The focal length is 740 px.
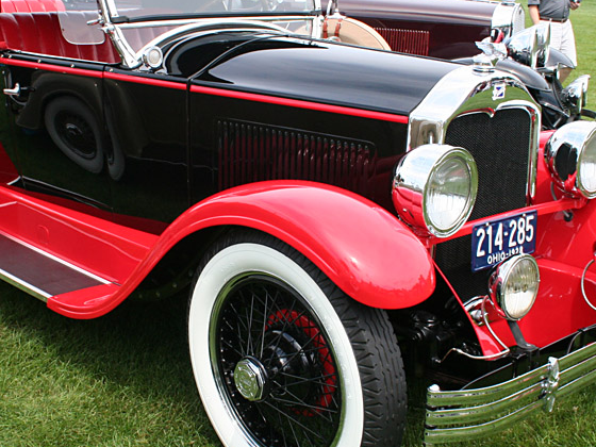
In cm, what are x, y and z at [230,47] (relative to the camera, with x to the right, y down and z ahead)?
(-29, -75, 311)

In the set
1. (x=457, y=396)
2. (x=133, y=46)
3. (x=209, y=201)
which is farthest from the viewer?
(x=133, y=46)

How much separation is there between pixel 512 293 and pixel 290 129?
95 cm

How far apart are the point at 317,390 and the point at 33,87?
207 cm

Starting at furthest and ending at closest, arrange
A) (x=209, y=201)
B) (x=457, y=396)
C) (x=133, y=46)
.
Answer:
(x=133, y=46) > (x=209, y=201) > (x=457, y=396)

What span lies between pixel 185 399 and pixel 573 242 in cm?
167

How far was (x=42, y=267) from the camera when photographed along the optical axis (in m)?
3.27

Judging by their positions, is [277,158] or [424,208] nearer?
[424,208]

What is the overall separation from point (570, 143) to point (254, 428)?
1599 mm

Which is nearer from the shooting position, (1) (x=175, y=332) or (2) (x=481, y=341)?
(2) (x=481, y=341)

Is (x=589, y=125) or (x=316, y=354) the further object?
(x=589, y=125)

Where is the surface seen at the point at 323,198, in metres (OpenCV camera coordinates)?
(0.08, -0.08, 2.31)

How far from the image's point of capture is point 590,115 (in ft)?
20.4

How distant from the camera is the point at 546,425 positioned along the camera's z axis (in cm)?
287

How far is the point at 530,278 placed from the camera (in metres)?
2.48

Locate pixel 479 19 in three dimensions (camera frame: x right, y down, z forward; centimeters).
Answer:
(195, -220, 795)

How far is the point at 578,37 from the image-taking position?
1514 cm

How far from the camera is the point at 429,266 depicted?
220cm

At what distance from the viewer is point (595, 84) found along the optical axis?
1005cm

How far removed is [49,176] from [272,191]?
1.72 m

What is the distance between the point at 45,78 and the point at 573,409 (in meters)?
2.68

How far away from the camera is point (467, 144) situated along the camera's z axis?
259 cm

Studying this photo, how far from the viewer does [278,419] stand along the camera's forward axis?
8.32ft
